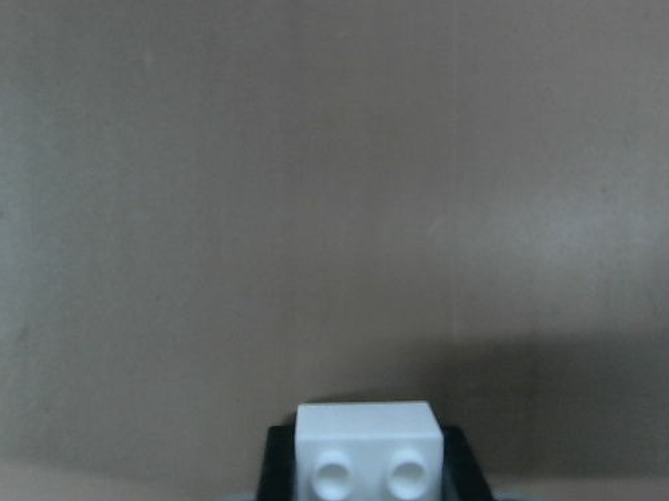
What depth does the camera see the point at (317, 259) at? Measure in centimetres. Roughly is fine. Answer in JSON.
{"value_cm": 16}

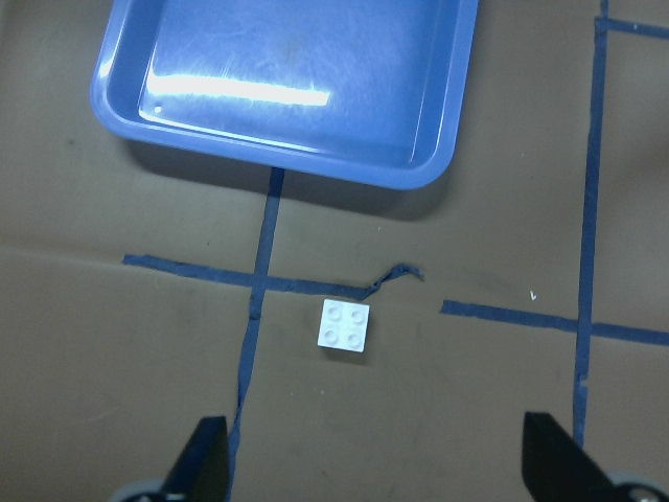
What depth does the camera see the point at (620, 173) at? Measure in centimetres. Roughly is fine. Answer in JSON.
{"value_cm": 37}

